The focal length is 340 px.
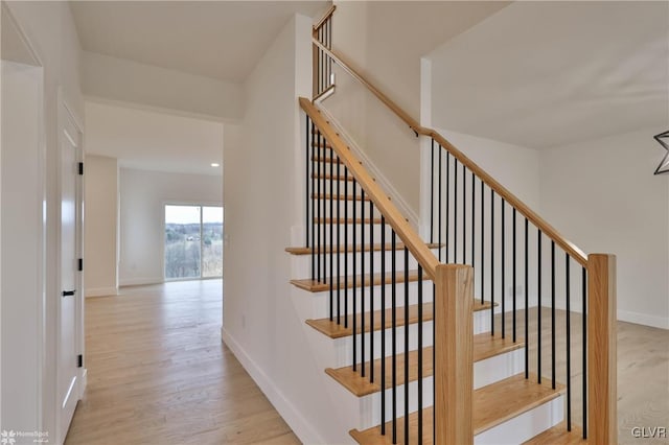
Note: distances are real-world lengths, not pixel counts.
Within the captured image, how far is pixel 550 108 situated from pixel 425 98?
1.60 meters

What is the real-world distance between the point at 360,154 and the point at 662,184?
12.1 feet

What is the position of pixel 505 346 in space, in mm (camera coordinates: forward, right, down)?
(2020, 1011, 733)

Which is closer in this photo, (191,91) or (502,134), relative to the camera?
(191,91)

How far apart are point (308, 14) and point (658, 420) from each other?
11.6ft

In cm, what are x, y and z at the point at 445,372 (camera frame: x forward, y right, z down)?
(108, 35, 47)

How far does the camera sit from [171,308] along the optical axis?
5.41 m

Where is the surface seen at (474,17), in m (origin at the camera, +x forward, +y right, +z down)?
(2.21, 0.90, -1.33)

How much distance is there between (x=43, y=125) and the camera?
1557mm

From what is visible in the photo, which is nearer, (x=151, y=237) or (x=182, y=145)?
(x=182, y=145)

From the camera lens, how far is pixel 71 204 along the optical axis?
91.8 inches

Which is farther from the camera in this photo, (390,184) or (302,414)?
(390,184)

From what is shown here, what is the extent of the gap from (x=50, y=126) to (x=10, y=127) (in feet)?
0.85

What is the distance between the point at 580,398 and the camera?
7.91ft

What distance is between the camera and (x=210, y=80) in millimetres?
3100

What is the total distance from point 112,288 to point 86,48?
513 cm

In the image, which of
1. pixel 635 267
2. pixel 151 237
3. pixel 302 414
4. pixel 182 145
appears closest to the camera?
pixel 302 414

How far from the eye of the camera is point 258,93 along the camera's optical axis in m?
2.86

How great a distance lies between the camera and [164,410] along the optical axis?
2377 millimetres

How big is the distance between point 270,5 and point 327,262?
5.61 ft

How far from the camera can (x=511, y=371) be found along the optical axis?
206cm

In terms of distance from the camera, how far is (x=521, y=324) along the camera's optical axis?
13.2 ft

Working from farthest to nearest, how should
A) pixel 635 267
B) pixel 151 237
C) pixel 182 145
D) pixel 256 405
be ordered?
pixel 151 237 > pixel 182 145 > pixel 635 267 > pixel 256 405
